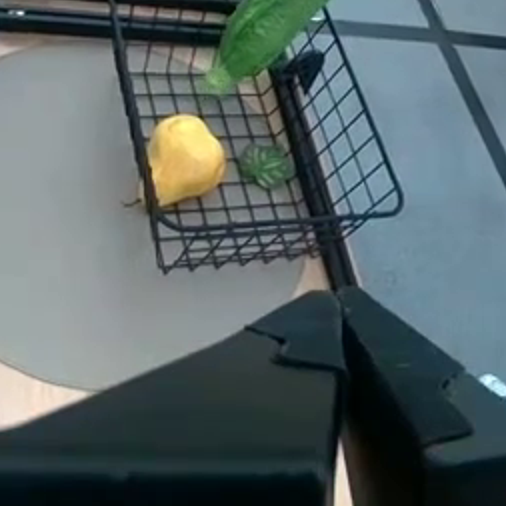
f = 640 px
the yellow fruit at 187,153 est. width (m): 0.068
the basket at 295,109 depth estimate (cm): 73.1
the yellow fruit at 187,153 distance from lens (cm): 58.3
